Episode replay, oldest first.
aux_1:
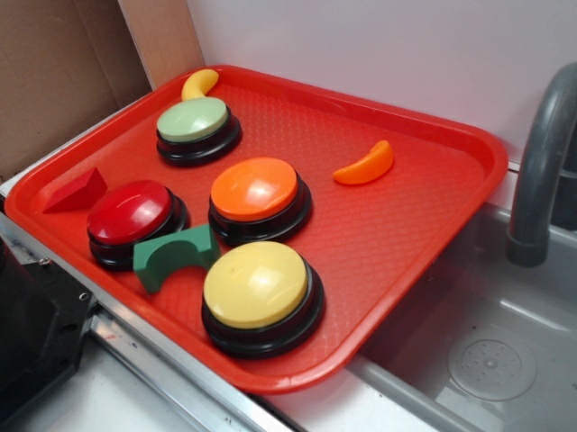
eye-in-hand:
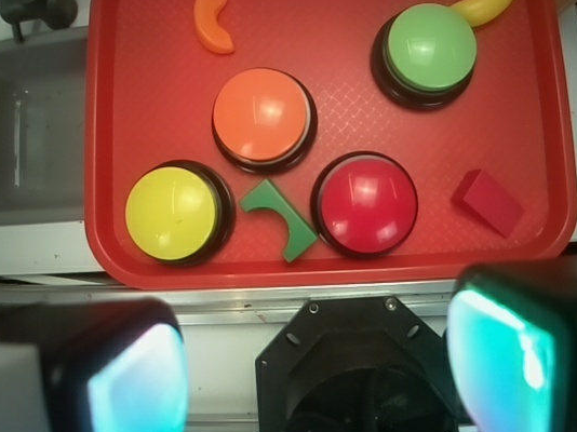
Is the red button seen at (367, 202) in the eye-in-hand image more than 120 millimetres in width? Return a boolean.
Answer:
false
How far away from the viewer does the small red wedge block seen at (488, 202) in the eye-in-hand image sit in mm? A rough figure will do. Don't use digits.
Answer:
two hundred ninety-three millimetres
